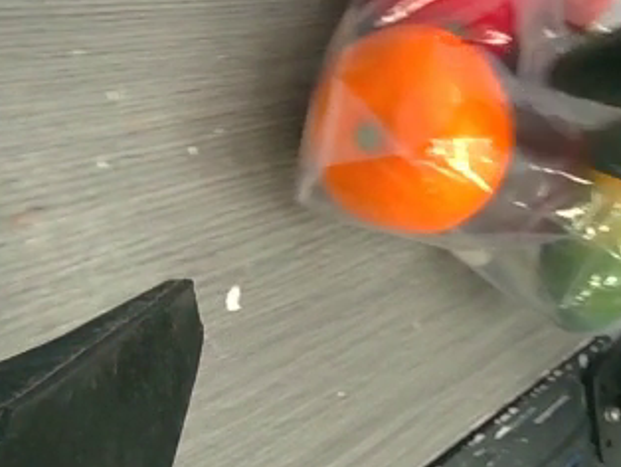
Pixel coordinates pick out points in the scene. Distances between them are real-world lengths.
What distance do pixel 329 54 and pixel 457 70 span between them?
5.3cm

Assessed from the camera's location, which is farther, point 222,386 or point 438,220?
point 222,386

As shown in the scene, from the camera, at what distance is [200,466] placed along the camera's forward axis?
293mm

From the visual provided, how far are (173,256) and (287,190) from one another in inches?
2.24

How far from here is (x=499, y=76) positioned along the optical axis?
11.16 inches

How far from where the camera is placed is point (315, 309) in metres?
0.329

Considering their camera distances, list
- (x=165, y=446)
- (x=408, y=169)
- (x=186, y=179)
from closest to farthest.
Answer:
1. (x=165, y=446)
2. (x=408, y=169)
3. (x=186, y=179)

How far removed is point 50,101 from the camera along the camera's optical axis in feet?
0.826

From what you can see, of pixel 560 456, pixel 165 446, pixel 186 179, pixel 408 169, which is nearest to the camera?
pixel 165 446

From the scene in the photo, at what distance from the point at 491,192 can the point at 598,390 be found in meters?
0.269

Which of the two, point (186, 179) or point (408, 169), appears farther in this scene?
point (186, 179)

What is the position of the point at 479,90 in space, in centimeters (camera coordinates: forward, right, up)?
(27.0, 6.0, 5.1)

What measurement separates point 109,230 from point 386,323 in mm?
143

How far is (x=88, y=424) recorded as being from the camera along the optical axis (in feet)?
0.355

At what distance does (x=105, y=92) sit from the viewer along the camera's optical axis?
26.3 centimetres

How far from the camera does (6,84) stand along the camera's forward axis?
0.797ft

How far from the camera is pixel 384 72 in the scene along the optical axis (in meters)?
0.268

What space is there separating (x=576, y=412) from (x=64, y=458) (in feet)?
1.432

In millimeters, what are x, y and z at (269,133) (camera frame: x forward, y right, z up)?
(309, -15, 39)

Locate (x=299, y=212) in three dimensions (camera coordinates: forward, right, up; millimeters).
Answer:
(321, -3, 9)

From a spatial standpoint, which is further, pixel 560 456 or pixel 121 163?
pixel 560 456

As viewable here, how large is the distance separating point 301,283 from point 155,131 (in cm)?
8.8

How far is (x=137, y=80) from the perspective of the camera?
27.0cm
